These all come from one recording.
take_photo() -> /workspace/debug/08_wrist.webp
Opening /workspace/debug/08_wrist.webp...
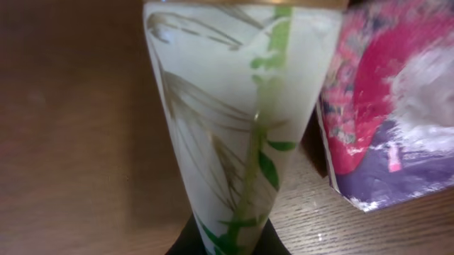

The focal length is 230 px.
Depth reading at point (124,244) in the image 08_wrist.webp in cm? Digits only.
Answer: 19.4
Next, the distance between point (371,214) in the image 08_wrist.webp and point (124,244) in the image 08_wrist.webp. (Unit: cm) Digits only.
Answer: 21.7
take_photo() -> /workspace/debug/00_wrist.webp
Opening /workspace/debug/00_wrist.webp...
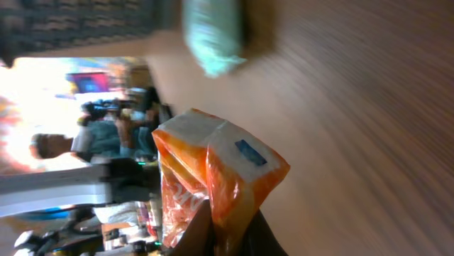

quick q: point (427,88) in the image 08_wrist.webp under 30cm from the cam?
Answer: yes
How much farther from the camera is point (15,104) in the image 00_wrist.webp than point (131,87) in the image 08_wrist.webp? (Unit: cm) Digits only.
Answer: 223.5
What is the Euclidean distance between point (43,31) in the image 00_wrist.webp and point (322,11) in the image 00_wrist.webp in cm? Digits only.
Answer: 40.9
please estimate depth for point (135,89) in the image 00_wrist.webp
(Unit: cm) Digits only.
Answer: 234.2
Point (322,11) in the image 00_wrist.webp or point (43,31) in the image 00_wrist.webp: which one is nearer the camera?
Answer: point (322,11) in the image 00_wrist.webp
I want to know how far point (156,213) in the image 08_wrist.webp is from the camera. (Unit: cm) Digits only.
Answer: 19.2
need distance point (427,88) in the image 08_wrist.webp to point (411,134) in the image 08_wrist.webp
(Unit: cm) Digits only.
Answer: 2.6
